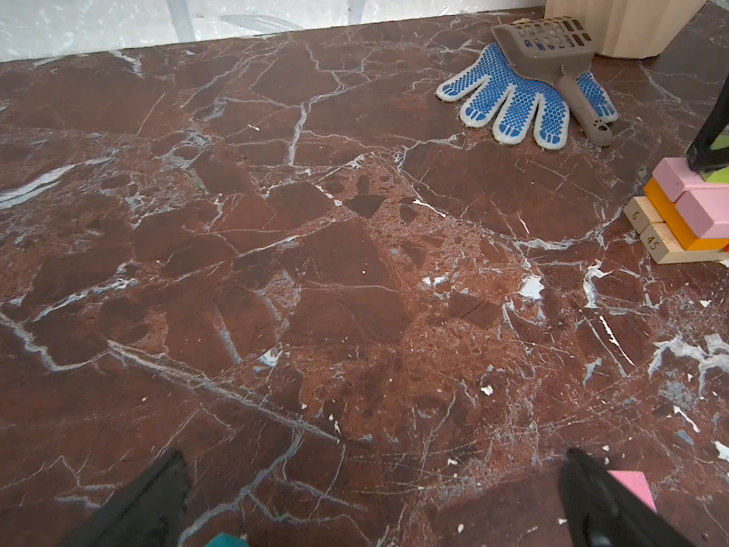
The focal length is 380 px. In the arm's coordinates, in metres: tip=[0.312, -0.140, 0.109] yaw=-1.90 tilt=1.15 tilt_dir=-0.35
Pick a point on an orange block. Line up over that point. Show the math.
Orange block: at (691, 243)
Going straight down, the gripper lands at: (356, 523)
Error right in the image ≈ 0.225 m
Error up in the image ≈ 0.147 m
Image right, in the arm's axes = (cos(yaw), sin(yaw)) = (cos(-1.90), sin(-1.90)) = (-0.323, -0.946)
Image up, in the arm's axes = (-sin(yaw), cos(yaw)) = (0.946, -0.323)
Move = error right · image right + error up · image up = 0.225 · (-0.323, -0.946) + 0.147 · (0.946, -0.323) = (0.066, -0.260) m
Target = tip + move = (0.312, -0.140) + (0.066, -0.260) = (0.378, -0.400) m
Distance to move = √(0.066² + (-0.260)²) = 0.268 m
Lined up to begin with (within 0.02 m)? 0.268 ≥ 0.02, so no
